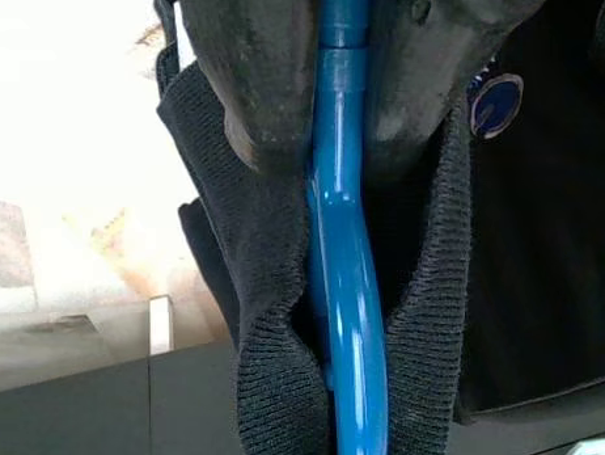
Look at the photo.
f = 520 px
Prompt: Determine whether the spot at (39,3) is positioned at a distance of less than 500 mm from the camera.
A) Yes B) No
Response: B)

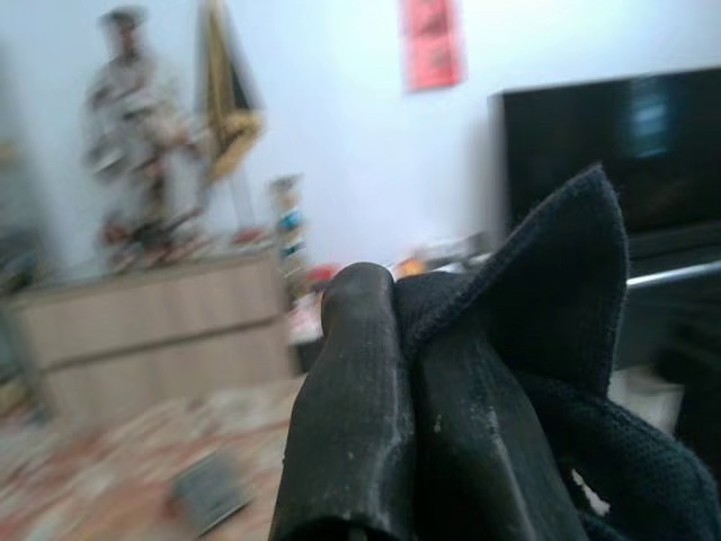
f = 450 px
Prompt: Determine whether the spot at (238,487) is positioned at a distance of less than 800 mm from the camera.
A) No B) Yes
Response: B)

